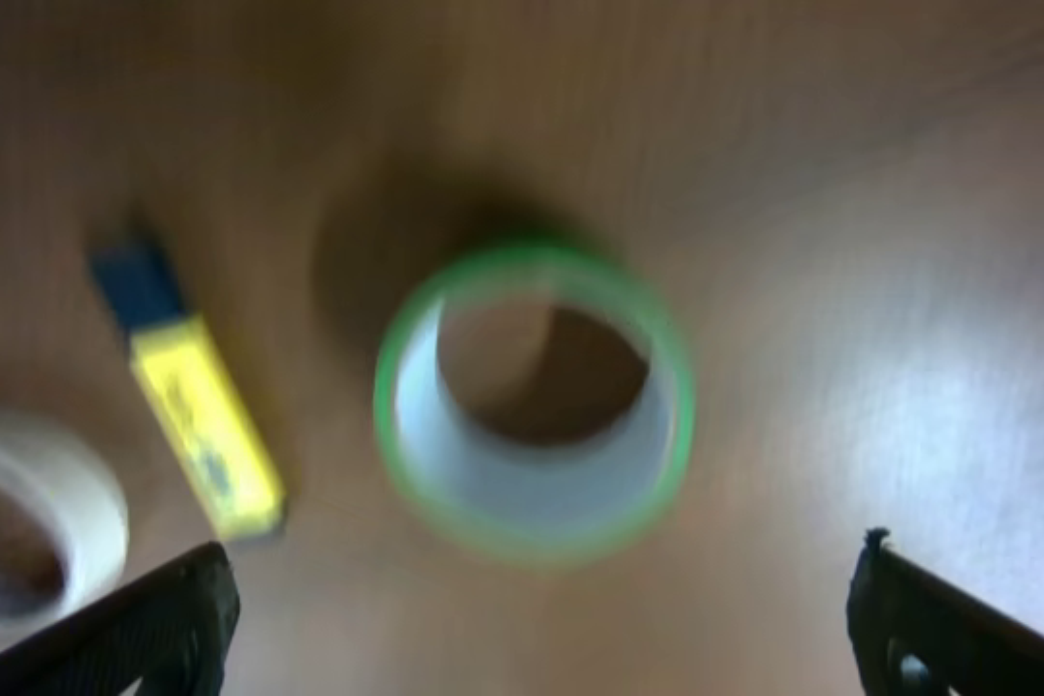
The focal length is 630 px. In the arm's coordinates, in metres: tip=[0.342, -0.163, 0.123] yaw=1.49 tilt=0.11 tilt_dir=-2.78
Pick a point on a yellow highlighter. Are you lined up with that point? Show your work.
Yellow highlighter: pixel (173, 356)
Going straight down, the gripper lands at: (563, 324)
Error right in the image ≈ -0.133 m
Error up in the image ≈ -0.010 m
Image right, in the arm's axes = (cos(yaw), sin(yaw)) = (cos(1.49), sin(1.49)) = (0.081, 0.997)
Image up, in the arm's axes = (-sin(yaw), cos(yaw)) = (-0.997, 0.081)
Move = error right · image right + error up · image up = -0.133 · (0.081, 0.997) + (-0.010) · (-0.997, 0.081) = (-0.001, -0.133) m
Goal = tip + move = (0.342, -0.163) + (-0.001, -0.133) = (0.341, -0.296) m
Length of the move = √((-0.001)² + (-0.133)²) = 0.133 m
Lined up (within 0.02 m)? 0.133 ≥ 0.02, so no
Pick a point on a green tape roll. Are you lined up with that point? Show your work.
Green tape roll: pixel (538, 513)
Going straight down, the gripper lands at: (563, 324)
Error right in the image ≈ -0.006 m
Error up in the image ≈ -0.050 m
Image right, in the arm's axes = (cos(yaw), sin(yaw)) = (cos(1.49), sin(1.49)) = (0.081, 0.997)
Image up, in the arm's axes = (-sin(yaw), cos(yaw)) = (-0.997, 0.081)
Move = error right · image right + error up · image up = -0.006 · (0.081, 0.997) + (-0.050) · (-0.997, 0.081) = (0.049, -0.010) m
Goal = tip + move = (0.342, -0.163) + (0.049, -0.010) = (0.391, -0.173) m
Length of the move = √(0.049² + (-0.010)²) = 0.050 m
Lined up (within 0.02 m)? 0.050 ≥ 0.02, so no
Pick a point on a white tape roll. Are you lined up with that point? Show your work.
White tape roll: pixel (0, 447)
Going straight down, the gripper lands at: (563, 324)
Error right in the image ≈ -0.219 m
Error up in the image ≈ -0.054 m
Image right, in the arm's axes = (cos(yaw), sin(yaw)) = (cos(1.49), sin(1.49)) = (0.081, 0.997)
Image up, in the arm's axes = (-sin(yaw), cos(yaw)) = (-0.997, 0.081)
Move = error right · image right + error up · image up = -0.219 · (0.081, 0.997) + (-0.054) · (-0.997, 0.081) = (0.036, -0.223) m
Goal = tip + move = (0.342, -0.163) + (0.036, -0.223) = (0.378, -0.386) m
Length of the move = √(0.036² + (-0.223)²) = 0.226 m
Lined up (within 0.02 m)? 0.226 ≥ 0.02, so no
